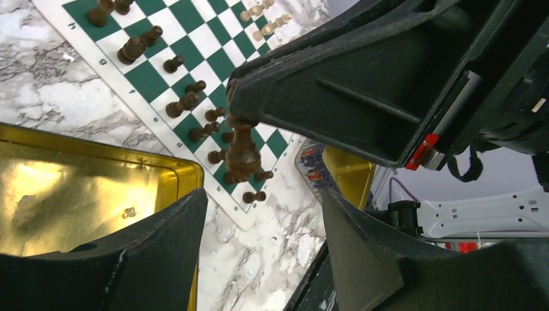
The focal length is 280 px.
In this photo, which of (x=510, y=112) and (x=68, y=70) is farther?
(x=68, y=70)

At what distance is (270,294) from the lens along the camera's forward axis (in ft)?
1.305

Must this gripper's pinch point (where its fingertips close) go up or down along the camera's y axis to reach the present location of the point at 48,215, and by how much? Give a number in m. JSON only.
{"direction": "down", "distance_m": 0.027}

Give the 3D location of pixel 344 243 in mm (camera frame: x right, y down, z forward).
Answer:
(24, 30, 98)

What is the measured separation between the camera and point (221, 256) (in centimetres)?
34.4

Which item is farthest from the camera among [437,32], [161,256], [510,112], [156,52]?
[156,52]

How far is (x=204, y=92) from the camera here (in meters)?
0.366

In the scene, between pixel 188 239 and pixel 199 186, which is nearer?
pixel 188 239

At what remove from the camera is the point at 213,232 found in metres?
0.342

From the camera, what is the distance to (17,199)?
0.211 m

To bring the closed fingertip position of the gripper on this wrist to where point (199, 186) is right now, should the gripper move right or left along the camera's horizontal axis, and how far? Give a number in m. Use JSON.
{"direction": "left", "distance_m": 0.071}

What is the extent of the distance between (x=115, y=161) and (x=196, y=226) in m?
0.188

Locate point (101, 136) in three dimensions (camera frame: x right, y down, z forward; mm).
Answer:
(-167, -21, 265)

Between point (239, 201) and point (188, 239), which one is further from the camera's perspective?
point (239, 201)

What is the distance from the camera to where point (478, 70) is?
0.115m

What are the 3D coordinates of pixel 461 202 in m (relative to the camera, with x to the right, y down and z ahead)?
(0.314, 0.074, 0.474)

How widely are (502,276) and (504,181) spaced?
907 mm

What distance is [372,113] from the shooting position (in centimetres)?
12.3

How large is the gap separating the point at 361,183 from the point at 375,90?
1.718 feet

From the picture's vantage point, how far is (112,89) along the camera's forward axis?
0.913 feet

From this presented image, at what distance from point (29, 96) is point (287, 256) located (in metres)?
0.365

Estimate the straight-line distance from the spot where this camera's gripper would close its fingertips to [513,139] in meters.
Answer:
0.144

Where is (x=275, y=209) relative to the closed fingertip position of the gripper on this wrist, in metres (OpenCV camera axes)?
(0.005, 0.060, 0.286)

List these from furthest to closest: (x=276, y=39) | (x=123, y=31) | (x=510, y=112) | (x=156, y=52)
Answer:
(x=276, y=39) → (x=156, y=52) → (x=123, y=31) → (x=510, y=112)

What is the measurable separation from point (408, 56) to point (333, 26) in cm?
3.4

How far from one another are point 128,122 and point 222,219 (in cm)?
15.8

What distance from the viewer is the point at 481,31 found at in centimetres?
10.1
